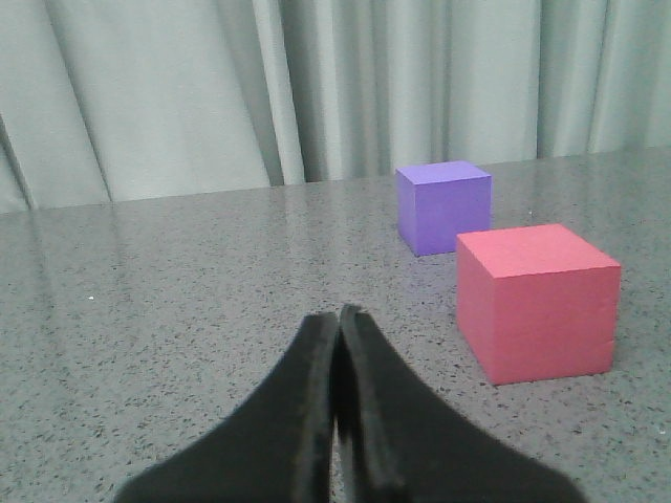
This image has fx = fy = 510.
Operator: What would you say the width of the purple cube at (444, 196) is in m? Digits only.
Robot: 0.08
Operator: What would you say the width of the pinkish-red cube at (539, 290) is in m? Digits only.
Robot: 0.08
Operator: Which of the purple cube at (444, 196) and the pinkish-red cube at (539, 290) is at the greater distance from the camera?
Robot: purple cube
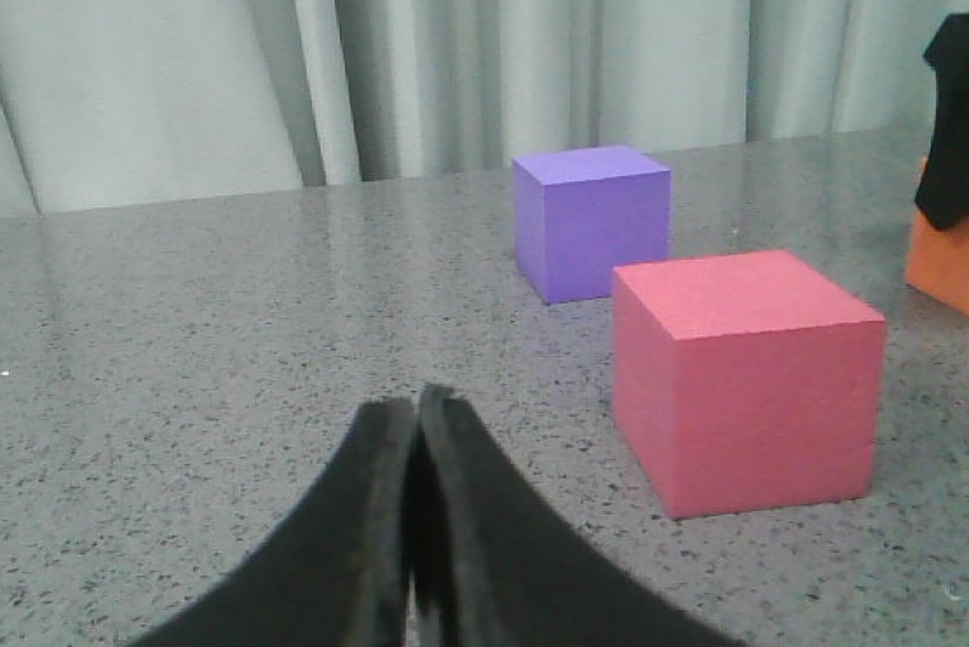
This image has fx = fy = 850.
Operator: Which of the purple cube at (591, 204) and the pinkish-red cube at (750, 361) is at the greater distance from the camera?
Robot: purple cube
